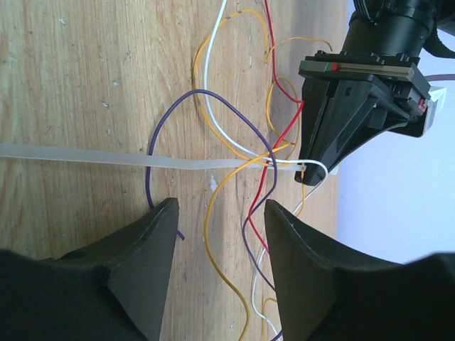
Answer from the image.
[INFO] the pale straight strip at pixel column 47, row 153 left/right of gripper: left
